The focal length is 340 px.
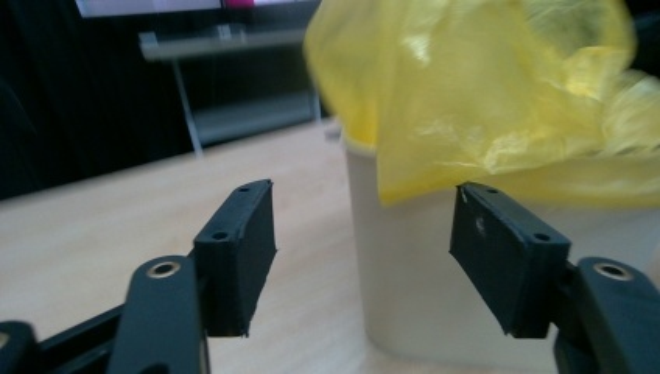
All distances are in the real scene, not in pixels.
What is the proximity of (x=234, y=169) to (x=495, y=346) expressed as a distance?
0.401m

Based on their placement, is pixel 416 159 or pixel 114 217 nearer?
pixel 416 159

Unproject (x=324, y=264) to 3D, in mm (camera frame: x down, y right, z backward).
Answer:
(67, -5, -300)

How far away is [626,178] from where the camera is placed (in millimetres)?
141

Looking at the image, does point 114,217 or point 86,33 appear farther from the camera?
point 86,33

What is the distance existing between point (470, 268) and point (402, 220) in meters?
0.075

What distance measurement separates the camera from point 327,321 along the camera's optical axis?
0.245m

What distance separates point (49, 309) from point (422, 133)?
325 millimetres

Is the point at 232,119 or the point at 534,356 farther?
the point at 232,119

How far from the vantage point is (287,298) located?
268mm

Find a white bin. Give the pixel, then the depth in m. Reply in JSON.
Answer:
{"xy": [413, 287], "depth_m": 0.186}

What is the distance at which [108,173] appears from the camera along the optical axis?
188.6 centimetres

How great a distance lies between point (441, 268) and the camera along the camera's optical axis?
0.175 m

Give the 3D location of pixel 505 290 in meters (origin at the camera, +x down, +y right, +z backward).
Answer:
(0.023, 0.040, -0.076)

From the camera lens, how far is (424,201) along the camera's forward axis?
15.9 centimetres

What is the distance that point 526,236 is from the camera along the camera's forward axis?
2.78 inches

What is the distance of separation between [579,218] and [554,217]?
12 millimetres

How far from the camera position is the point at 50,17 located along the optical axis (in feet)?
5.107
